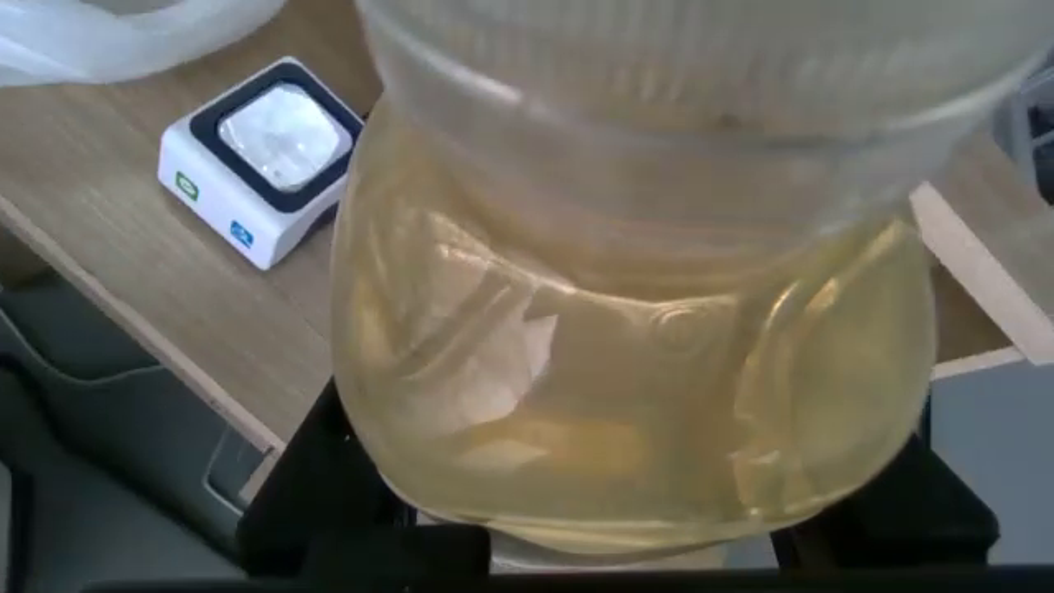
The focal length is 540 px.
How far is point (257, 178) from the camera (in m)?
0.34
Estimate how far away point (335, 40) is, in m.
0.48
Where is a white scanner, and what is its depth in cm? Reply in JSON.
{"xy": [261, 157], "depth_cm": 34.3}
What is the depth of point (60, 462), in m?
0.81
